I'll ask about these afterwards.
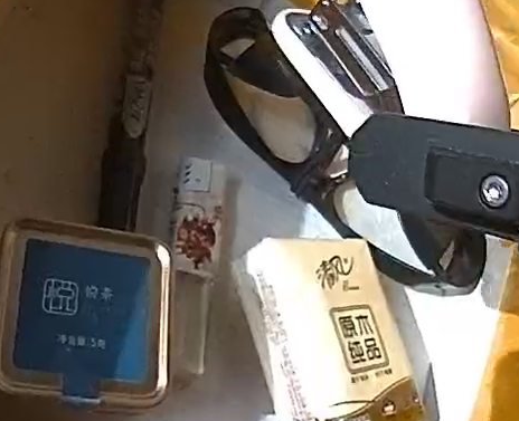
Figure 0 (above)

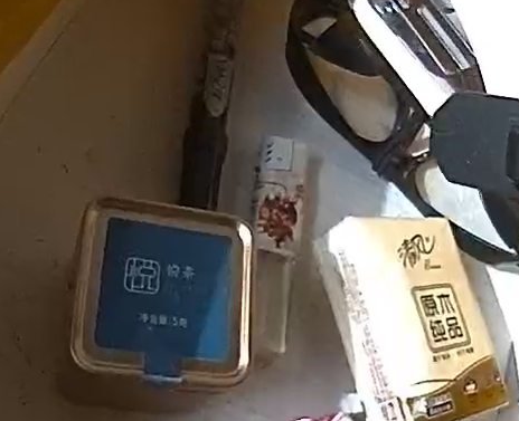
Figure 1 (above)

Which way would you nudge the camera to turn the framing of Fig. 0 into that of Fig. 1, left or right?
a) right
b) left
b)
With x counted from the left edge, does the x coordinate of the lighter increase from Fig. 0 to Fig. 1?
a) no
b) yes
b)
